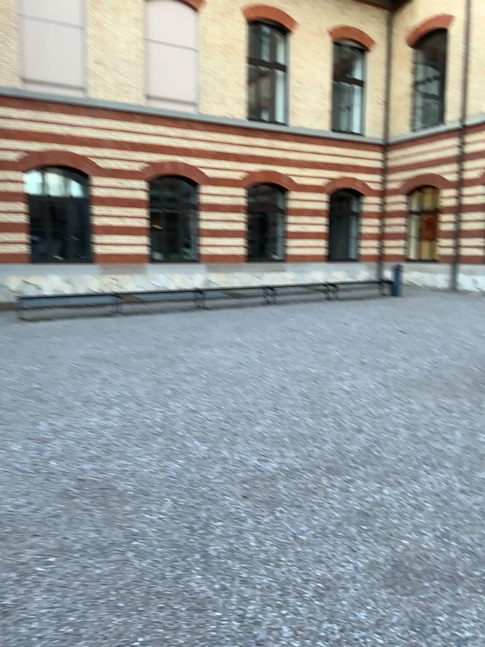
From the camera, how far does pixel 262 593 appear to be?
240cm

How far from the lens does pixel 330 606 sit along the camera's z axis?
91.7 inches

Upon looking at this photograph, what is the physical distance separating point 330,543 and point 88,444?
2.13 m

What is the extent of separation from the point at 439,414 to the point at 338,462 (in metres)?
1.49

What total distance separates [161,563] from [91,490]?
960 millimetres

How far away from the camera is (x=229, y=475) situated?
3.60 metres

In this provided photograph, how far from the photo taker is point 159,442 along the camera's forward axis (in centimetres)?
419

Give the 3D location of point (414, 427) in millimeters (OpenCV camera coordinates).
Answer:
(1460, 935, 4508)

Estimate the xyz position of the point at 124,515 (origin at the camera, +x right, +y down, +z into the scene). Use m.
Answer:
(-0.67, 1.14, 3.06)

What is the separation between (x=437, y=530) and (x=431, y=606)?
65 cm

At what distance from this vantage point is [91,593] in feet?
7.80

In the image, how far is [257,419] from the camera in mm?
4727

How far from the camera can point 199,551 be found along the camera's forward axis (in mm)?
2703

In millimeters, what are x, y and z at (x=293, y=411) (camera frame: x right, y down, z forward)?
(476, 881, 4922)

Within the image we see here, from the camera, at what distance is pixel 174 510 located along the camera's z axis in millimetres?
3117

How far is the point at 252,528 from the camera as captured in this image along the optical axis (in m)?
2.92
